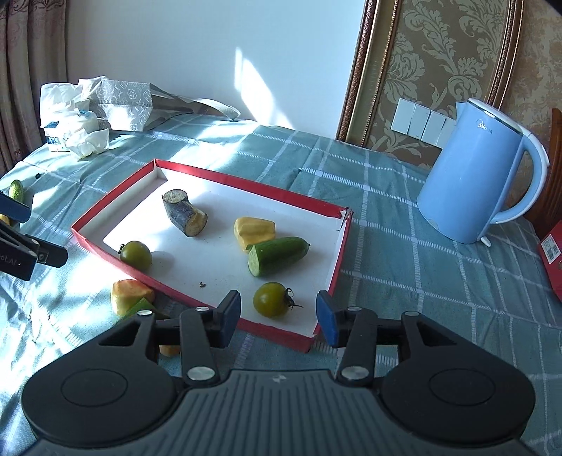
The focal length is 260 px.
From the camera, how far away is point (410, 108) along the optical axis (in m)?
0.538

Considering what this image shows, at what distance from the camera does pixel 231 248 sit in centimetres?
30.8

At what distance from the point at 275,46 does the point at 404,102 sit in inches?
15.04

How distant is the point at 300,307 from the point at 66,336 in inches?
10.01

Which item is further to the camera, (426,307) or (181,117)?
(181,117)

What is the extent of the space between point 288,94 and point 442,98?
0.430m

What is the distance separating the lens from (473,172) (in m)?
0.325

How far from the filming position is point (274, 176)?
1.451ft

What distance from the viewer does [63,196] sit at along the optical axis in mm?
339

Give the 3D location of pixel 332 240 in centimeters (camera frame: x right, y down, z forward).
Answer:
(6.8, 0.9, 33.6)

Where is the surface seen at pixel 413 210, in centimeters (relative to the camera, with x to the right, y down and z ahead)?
(24.2, -4.3, 43.0)

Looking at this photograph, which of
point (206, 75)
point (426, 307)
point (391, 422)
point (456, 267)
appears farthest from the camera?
point (206, 75)

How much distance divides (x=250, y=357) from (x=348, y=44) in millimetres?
707

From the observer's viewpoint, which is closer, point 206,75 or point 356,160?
point 356,160

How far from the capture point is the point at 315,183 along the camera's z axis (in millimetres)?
440

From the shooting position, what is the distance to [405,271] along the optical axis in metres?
0.319

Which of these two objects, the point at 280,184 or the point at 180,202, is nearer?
the point at 180,202

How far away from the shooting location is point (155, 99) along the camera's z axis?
518 mm

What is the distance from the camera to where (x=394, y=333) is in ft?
0.271

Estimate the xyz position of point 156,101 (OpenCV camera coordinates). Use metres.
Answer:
(-0.296, -0.321, 0.528)

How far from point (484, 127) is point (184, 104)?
0.703m

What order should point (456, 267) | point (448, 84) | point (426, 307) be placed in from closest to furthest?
point (426, 307), point (456, 267), point (448, 84)

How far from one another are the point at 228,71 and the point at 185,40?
0.636 ft
